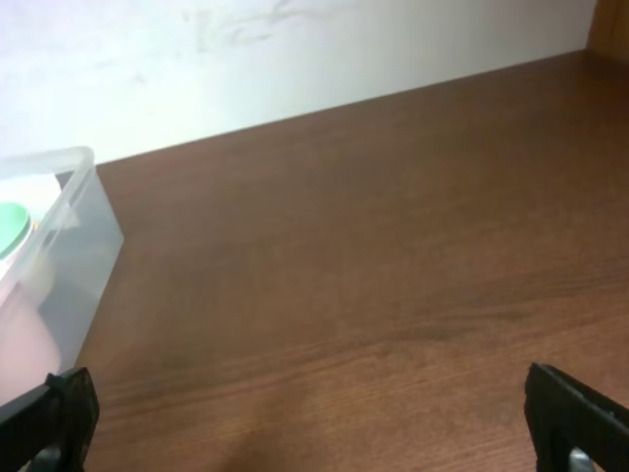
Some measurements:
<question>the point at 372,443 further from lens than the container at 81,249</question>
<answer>nope</answer>
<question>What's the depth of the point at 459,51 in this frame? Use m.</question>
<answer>roughly 0.61 m</answer>
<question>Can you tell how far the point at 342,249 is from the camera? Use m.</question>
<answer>roughly 0.37 m</answer>
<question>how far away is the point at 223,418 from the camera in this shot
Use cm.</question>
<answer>roughly 26 cm</answer>
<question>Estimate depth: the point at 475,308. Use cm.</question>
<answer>roughly 30 cm</answer>
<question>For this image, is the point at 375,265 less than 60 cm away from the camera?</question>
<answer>yep</answer>
